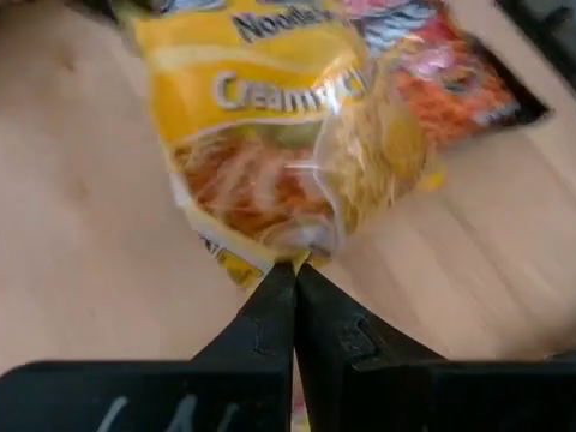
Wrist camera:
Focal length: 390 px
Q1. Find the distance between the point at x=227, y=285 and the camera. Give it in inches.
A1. Its depth is about 7.5 inches.

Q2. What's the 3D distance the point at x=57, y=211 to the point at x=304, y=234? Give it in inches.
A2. About 6.1 inches.

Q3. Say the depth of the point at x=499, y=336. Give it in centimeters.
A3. Somewhere near 19.9 centimeters.

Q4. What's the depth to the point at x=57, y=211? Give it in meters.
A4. Maybe 0.193 meters.

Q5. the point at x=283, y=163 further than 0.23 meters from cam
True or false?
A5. false

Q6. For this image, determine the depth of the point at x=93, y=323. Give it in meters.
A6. About 0.180 meters from the camera.

